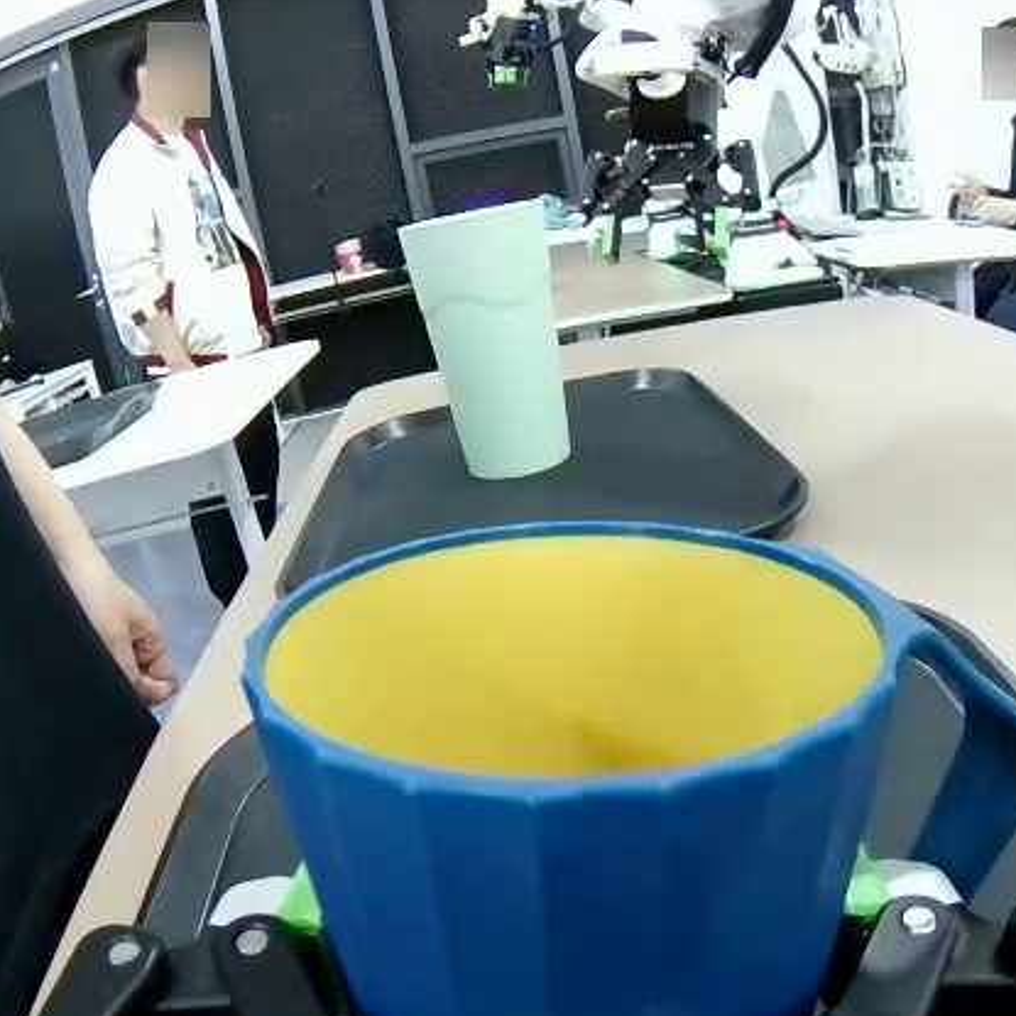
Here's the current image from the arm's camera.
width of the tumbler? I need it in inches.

2.9 inches

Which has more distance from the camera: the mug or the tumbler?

The tumbler

